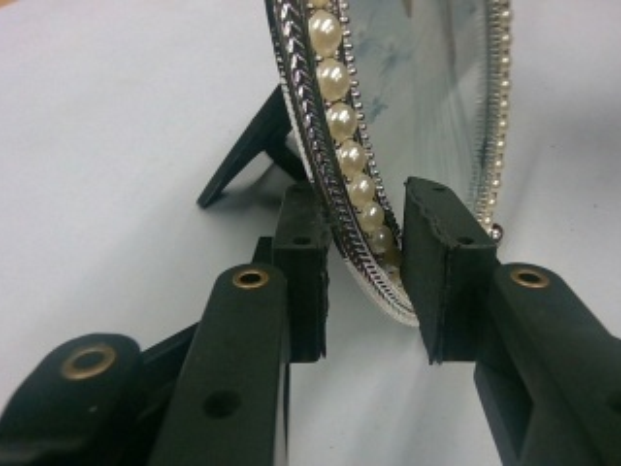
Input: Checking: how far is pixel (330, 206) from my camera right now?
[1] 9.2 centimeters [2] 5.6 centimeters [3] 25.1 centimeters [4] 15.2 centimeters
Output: 1
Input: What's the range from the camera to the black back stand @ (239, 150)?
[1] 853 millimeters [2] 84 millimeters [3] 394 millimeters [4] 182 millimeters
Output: 4
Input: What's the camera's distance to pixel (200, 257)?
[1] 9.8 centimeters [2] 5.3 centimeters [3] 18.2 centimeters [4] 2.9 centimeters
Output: 3
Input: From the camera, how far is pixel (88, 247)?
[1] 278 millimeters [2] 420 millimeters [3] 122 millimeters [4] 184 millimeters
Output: 4
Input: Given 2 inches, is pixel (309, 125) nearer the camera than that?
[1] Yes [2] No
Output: 2
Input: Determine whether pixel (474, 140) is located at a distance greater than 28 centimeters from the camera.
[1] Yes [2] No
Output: 2
